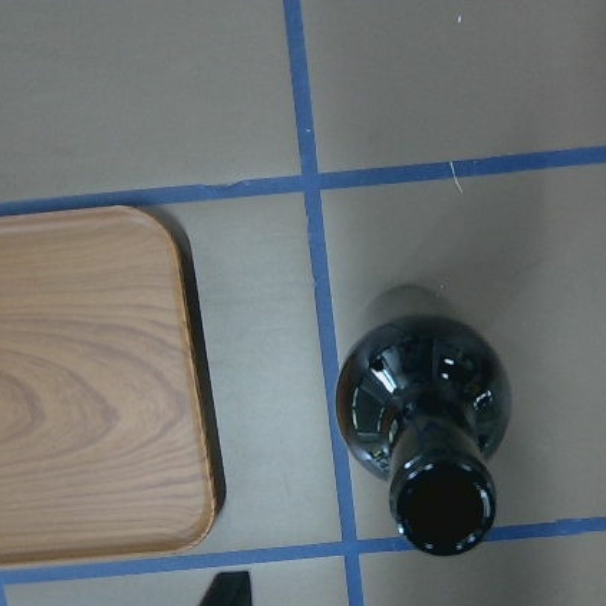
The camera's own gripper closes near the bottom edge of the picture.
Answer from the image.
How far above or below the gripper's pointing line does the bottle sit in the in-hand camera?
Moving 3.4 cm up aligns it.

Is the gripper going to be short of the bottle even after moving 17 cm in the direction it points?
no

